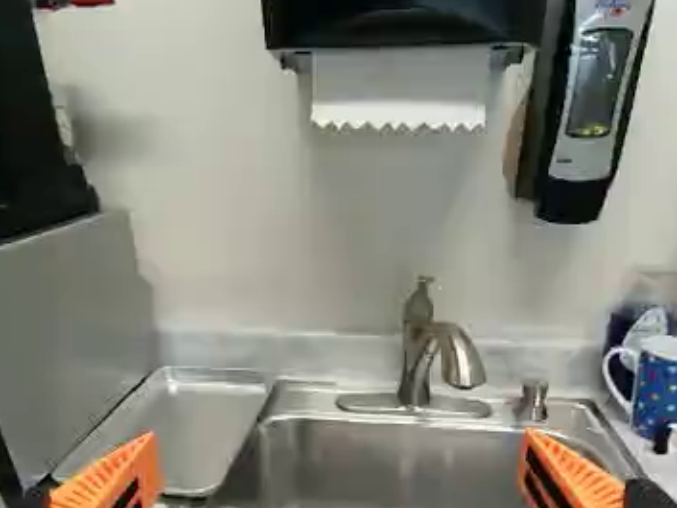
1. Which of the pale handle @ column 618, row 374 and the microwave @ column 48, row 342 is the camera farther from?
The pale handle lies farther out.
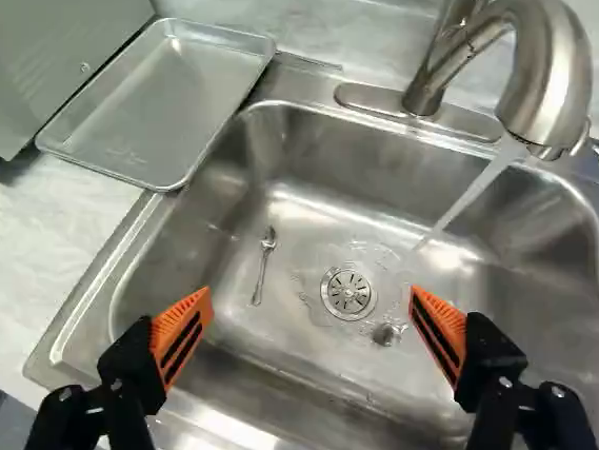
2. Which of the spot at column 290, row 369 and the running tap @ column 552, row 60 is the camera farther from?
The spot at column 290, row 369 lies farther out.
